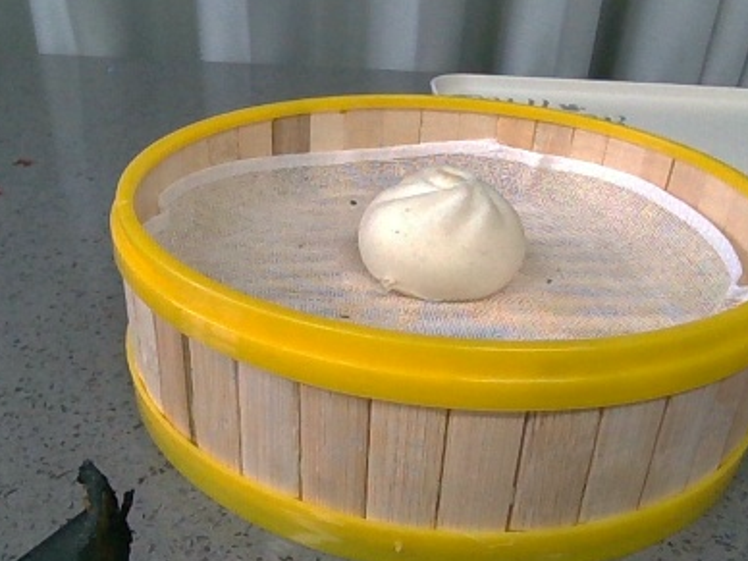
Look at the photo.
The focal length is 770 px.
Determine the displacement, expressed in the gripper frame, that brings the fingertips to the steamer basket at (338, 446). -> Left by 1.7 cm, down by 3.9 cm and forward by 7.1 cm.
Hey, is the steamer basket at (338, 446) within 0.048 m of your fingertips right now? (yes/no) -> no
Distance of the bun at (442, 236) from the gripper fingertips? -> 16.7 cm.
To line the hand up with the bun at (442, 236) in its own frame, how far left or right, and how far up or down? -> Right by 1.4 cm and down by 2.1 cm.
